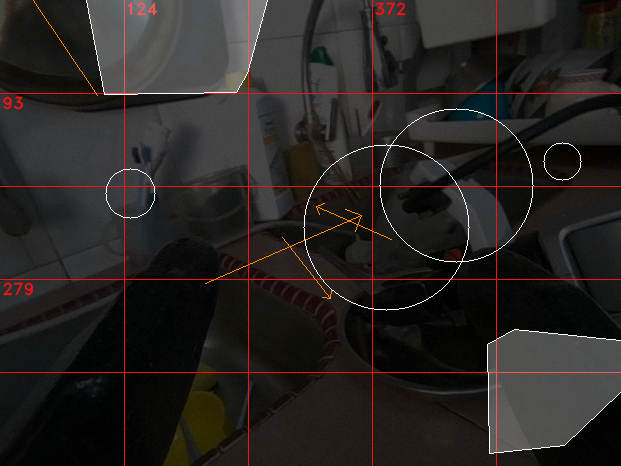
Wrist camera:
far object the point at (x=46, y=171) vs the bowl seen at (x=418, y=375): the point at (x=46, y=171)
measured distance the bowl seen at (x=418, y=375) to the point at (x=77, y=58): 48.5cm
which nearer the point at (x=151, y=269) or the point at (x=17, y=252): the point at (x=151, y=269)
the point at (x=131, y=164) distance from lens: 56.8cm
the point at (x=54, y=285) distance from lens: 53.0cm
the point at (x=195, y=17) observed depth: 54.2cm
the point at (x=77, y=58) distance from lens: 44.4cm
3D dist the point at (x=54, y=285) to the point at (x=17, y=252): 6.3cm
